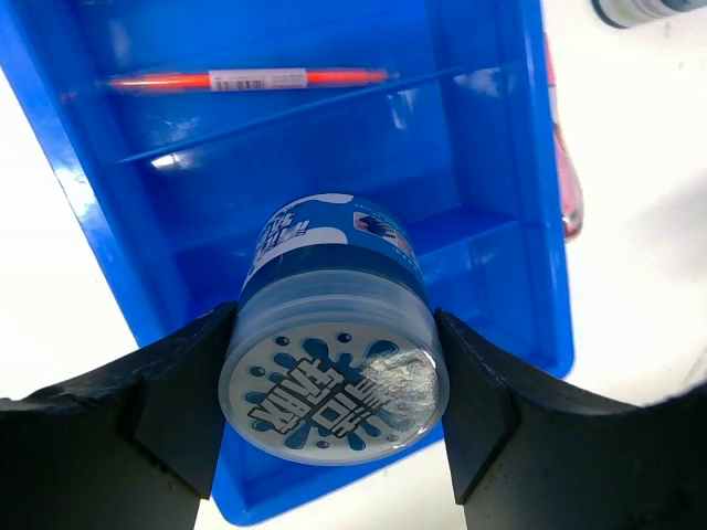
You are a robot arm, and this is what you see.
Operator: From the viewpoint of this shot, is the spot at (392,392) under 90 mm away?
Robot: no
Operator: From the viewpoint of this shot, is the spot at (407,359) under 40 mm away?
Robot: no
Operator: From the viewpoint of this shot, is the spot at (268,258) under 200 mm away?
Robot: yes
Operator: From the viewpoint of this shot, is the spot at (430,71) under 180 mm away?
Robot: no
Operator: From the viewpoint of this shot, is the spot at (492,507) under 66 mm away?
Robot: no
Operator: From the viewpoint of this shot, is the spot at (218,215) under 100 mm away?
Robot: no
